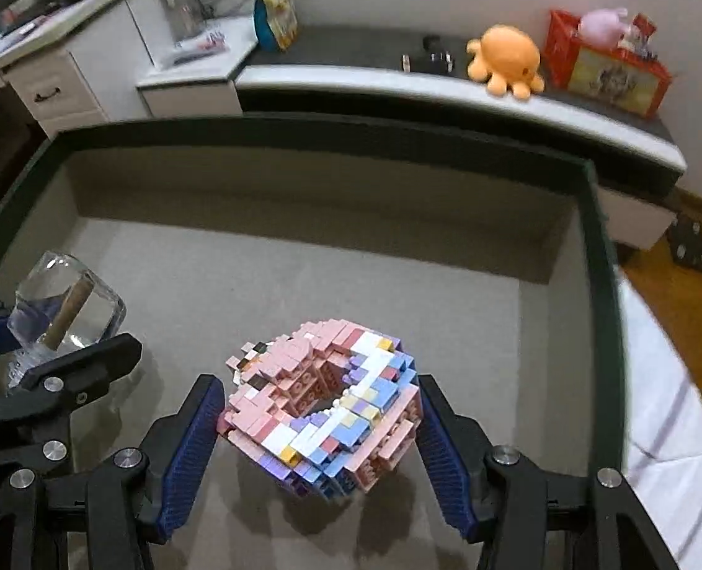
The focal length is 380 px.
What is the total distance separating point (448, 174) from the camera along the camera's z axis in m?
0.148

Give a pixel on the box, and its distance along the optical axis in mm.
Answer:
(597,259), 112 mm

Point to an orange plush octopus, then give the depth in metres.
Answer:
(503,57), 0.684 metres

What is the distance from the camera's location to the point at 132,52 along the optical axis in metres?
0.762

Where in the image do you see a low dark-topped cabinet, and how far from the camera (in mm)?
(444, 79), 762 mm

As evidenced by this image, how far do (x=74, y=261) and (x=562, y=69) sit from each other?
103.3cm

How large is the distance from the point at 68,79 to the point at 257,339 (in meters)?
0.934

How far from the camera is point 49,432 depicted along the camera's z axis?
0.253 ft

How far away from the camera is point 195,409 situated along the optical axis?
0.088 metres

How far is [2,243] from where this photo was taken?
0.463ft

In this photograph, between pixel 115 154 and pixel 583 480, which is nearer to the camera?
pixel 583 480

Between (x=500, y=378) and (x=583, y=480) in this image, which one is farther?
(x=500, y=378)

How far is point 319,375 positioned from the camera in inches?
4.28

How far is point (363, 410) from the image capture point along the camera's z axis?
90 mm

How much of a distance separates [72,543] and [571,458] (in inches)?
7.77

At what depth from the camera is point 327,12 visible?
0.920m

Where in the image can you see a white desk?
(10, 54)

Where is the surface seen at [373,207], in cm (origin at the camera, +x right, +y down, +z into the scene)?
(1.0, -3.4, 16.8)

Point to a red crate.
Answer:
[609, 64]

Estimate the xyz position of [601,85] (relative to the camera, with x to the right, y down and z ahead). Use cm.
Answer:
(64.3, -49.3, 70.9)

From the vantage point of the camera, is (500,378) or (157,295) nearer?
(500,378)

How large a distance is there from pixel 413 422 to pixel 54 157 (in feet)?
0.758
